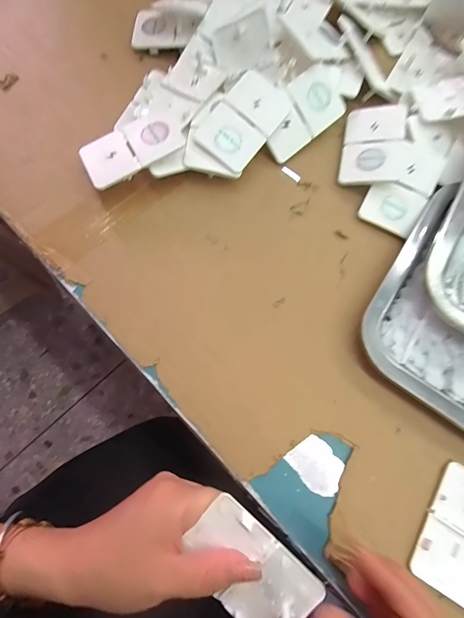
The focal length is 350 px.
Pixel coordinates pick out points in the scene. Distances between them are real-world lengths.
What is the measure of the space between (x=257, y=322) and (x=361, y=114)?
9.31 inches

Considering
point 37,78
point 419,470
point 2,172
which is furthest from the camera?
point 37,78

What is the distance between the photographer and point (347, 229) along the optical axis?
32.8 centimetres

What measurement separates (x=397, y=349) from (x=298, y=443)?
11.1 cm

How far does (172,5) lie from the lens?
0.349 m

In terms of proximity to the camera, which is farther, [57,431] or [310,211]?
[57,431]

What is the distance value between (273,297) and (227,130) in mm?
152

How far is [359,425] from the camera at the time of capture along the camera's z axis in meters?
0.278

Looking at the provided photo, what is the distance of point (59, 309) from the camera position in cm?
104.6

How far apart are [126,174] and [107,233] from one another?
52 millimetres

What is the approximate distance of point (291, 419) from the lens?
27.6cm

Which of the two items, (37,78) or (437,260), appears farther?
(37,78)

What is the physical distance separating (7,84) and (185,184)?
0.209 meters

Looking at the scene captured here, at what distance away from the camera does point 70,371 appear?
3.316 ft

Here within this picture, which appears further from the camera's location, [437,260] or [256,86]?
[256,86]

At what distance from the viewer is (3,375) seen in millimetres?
986

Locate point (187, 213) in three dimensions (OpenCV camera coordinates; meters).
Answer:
(-0.041, -0.087, 0.317)

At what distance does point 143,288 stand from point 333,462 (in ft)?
0.673

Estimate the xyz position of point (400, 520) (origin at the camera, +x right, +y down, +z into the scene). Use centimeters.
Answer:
(12.5, 15.8, 26.4)

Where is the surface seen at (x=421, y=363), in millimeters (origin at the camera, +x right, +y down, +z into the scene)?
(153, 44, 288)

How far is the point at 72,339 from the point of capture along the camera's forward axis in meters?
1.043

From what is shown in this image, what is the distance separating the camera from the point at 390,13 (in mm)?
409

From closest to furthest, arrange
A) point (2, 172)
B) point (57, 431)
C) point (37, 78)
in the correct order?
point (2, 172)
point (37, 78)
point (57, 431)
